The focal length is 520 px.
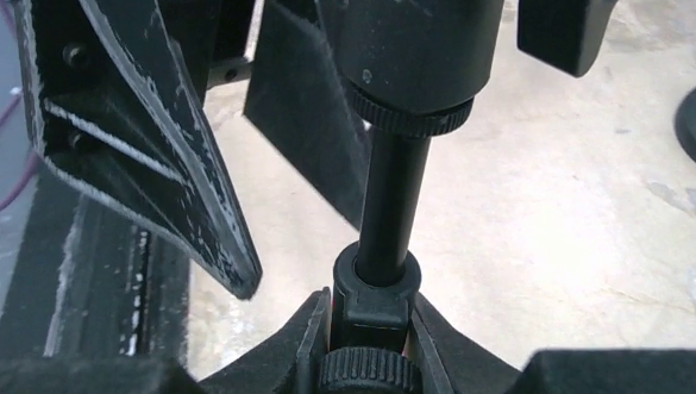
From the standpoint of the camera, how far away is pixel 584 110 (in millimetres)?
435

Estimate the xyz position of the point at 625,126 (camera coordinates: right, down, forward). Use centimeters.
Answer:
(23.3, -5.9, 41.8)

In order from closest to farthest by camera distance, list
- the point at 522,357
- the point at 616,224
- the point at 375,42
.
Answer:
the point at 375,42 < the point at 522,357 < the point at 616,224

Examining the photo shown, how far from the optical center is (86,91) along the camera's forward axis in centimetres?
15.3

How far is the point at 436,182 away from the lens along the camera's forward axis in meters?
0.423

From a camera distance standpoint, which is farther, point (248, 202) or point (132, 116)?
point (248, 202)

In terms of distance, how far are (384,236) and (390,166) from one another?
0.017 m

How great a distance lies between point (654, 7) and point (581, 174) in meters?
0.227

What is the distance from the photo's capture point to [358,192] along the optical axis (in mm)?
173

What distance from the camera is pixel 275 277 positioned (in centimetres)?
40.2

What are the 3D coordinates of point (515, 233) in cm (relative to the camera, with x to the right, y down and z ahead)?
(12.7, 2.8, 38.4)

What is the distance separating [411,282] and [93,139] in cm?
11.0

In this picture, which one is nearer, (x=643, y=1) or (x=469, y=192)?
(x=469, y=192)

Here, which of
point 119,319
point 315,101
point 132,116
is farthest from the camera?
point 119,319

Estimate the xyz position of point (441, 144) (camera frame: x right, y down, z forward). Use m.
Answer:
(0.082, -0.045, 0.443)

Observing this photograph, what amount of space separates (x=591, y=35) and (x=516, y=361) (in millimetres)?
304

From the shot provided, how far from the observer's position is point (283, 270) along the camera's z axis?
1.324 ft

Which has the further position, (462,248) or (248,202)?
(248,202)

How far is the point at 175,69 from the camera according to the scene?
130 millimetres

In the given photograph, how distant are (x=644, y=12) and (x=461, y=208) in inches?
11.52

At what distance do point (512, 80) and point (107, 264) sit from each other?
38.7 centimetres

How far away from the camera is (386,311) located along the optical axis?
108mm

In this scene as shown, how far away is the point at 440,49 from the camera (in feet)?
0.247
